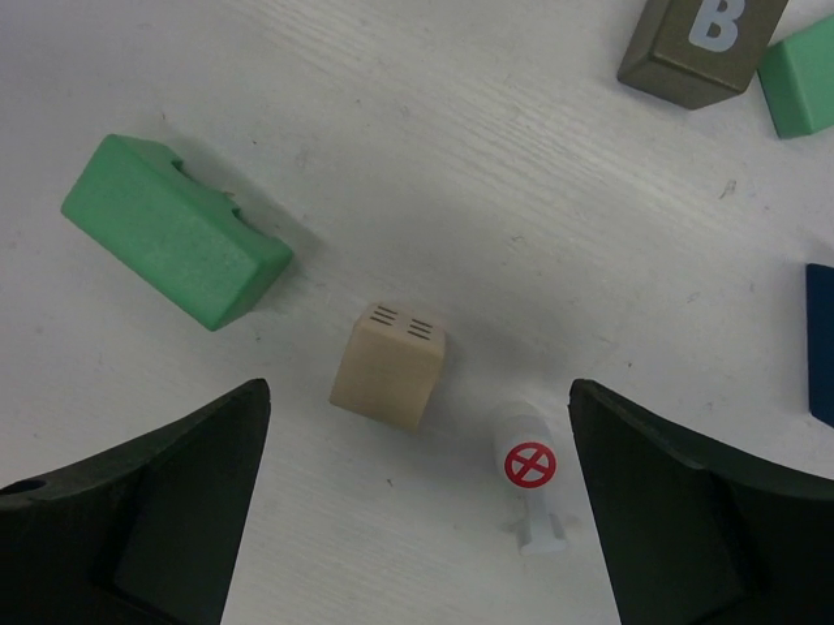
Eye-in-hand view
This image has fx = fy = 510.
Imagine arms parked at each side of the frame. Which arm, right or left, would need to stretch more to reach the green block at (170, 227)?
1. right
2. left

1.

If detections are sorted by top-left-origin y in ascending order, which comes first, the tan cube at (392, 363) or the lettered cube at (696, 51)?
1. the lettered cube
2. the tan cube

1.

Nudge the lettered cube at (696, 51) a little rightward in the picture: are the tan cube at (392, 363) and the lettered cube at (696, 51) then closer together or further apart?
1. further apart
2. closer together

1.

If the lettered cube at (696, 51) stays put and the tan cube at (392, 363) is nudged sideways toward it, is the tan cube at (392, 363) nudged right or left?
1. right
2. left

1.

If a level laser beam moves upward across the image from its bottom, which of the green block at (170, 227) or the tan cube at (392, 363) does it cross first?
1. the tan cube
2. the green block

1.

